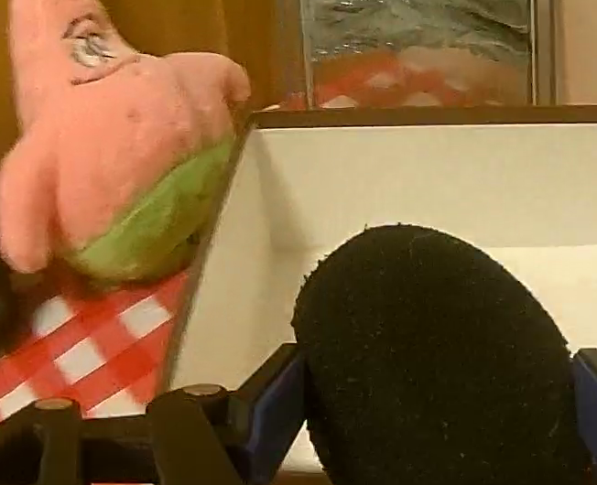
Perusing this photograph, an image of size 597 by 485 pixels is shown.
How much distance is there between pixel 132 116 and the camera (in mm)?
421

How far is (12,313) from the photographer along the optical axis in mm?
461

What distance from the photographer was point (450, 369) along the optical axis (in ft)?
0.459

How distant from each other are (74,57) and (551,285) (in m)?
0.356

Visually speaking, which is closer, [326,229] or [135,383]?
[135,383]

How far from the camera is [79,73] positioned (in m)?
0.430

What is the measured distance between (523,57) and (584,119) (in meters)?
0.138

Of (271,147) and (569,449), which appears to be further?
(271,147)

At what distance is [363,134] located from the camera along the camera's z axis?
0.417 metres

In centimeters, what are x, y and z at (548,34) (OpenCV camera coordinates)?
(19.5, -16.6, 49.9)

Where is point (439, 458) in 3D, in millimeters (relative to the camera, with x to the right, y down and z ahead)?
(27, 44, 133)

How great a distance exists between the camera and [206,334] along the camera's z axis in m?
0.324

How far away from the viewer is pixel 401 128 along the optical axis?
41.0 centimetres

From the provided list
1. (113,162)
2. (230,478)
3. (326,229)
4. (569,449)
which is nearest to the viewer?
(230,478)

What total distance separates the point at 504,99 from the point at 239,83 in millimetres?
214

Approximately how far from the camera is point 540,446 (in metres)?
0.131

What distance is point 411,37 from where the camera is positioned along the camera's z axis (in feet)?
1.665

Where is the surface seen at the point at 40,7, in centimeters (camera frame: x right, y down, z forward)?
(-18.5, -15.6, 43.4)

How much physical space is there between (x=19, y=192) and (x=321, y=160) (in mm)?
195

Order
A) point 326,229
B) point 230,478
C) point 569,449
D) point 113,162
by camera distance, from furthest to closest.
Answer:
point 326,229 > point 113,162 > point 569,449 > point 230,478

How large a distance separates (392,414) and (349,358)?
0.051 feet
